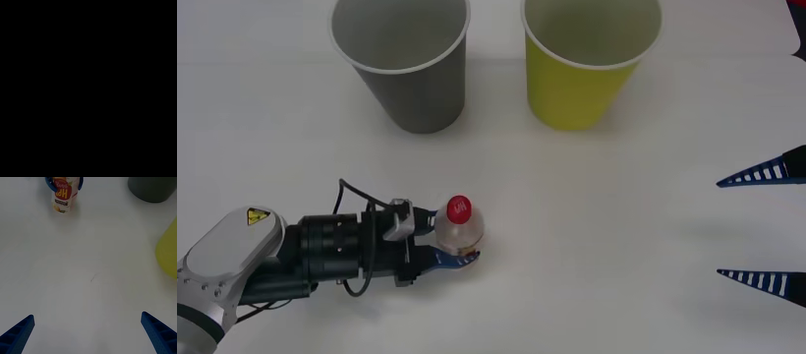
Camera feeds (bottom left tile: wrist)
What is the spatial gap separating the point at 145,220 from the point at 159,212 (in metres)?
0.069

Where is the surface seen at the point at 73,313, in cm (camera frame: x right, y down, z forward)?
(-3.1, 10.4, 30.5)

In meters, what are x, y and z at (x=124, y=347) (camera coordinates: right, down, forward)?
(0.074, 0.169, 0.287)

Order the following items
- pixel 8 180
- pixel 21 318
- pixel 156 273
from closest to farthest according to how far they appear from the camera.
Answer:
1. pixel 21 318
2. pixel 156 273
3. pixel 8 180

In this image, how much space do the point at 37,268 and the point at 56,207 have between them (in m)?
0.175

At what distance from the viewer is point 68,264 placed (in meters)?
0.354

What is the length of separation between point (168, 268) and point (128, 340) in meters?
0.204

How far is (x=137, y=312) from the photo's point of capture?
326mm

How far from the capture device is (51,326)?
287 mm

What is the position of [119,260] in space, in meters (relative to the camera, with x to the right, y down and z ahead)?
(0.079, -0.013, 0.380)

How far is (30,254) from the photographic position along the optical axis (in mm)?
352

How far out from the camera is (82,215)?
16.80 inches

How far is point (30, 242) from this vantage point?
0.366m

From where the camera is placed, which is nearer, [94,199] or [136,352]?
[136,352]

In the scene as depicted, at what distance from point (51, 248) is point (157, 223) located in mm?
333

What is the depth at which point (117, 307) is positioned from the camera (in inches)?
12.76

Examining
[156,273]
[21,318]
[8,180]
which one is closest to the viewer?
[21,318]

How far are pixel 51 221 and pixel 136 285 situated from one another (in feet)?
0.922

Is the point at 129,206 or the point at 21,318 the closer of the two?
the point at 21,318

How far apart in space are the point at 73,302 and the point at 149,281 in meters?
0.198

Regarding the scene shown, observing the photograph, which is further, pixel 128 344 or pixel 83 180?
pixel 83 180

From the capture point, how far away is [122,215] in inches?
17.88

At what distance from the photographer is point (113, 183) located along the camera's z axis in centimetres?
51.3
